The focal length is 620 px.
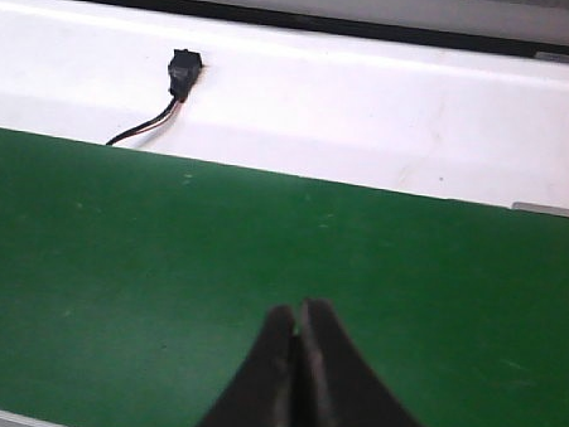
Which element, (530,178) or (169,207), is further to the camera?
(530,178)

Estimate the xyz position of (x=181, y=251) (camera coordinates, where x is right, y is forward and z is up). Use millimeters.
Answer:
(-53, 320, -19)

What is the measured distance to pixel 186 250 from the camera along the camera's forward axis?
320 mm

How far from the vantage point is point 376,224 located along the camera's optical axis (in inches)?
12.52

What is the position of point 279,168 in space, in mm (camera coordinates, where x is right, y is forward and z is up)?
(-3, 421, 31)

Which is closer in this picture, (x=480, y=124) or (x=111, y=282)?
(x=111, y=282)

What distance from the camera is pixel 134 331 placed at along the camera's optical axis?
0.302 meters

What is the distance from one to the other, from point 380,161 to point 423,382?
6.89 inches

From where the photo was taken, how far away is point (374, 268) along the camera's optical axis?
0.307 metres

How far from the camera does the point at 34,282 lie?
31.8cm

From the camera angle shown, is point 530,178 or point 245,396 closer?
point 245,396

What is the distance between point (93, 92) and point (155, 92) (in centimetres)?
4.7

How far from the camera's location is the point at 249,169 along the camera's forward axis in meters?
0.339

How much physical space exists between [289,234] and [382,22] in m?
0.229

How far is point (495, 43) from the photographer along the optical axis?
0.458 meters

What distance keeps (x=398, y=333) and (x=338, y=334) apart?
20.1cm

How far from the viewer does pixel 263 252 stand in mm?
316
